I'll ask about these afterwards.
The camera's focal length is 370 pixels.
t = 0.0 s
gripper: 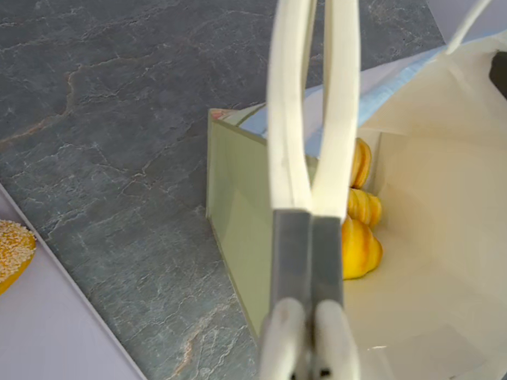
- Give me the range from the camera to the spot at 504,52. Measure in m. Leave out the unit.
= 0.187
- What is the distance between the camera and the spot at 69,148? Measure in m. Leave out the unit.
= 0.406
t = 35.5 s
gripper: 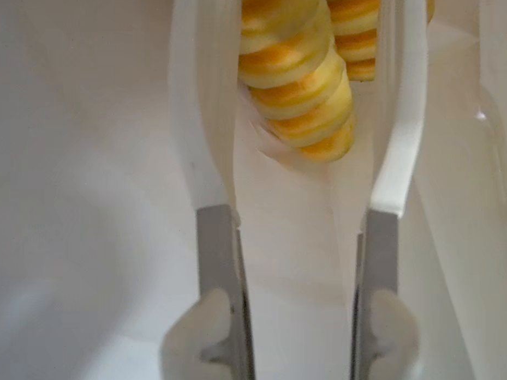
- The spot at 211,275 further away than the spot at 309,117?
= no
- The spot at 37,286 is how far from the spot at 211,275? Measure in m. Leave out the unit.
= 0.127
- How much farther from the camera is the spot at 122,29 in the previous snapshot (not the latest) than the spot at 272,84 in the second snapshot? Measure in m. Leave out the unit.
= 0.289
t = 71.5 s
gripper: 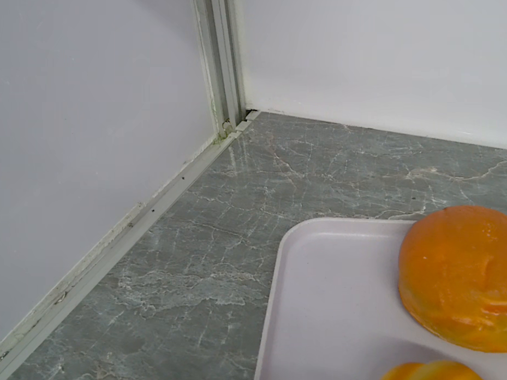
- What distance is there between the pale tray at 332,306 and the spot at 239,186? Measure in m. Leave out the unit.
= 0.158
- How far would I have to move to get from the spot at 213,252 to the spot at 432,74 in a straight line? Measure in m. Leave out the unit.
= 0.295
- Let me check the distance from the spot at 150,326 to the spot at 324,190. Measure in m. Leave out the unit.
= 0.183
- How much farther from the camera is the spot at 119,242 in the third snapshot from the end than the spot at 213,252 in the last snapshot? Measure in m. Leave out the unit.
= 0.099
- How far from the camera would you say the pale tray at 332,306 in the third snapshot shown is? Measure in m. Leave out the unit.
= 0.232
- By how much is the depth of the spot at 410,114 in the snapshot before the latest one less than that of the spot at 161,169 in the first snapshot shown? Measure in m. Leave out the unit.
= 0.350
